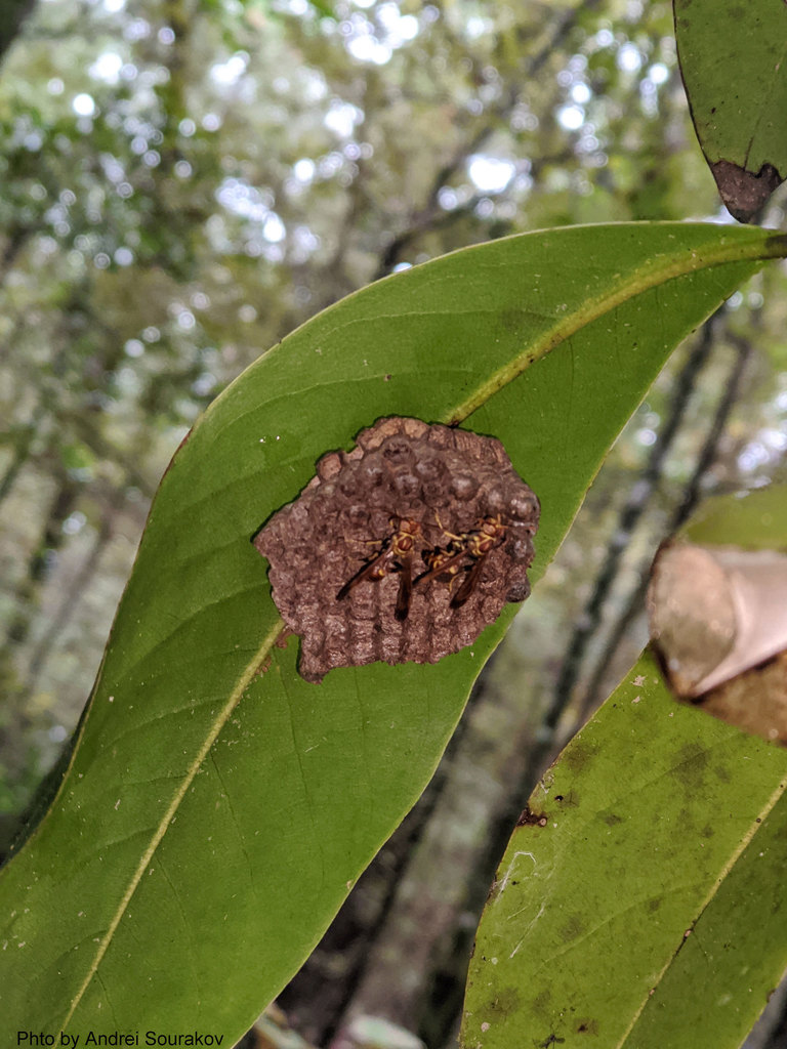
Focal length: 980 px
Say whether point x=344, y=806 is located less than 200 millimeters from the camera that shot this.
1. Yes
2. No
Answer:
1
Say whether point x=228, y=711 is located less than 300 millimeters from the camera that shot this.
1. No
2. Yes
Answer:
2
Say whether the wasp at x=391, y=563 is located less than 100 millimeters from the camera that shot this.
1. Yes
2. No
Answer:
2
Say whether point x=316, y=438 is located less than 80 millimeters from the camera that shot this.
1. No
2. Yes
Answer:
1
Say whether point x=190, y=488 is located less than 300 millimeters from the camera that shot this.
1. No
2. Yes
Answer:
2
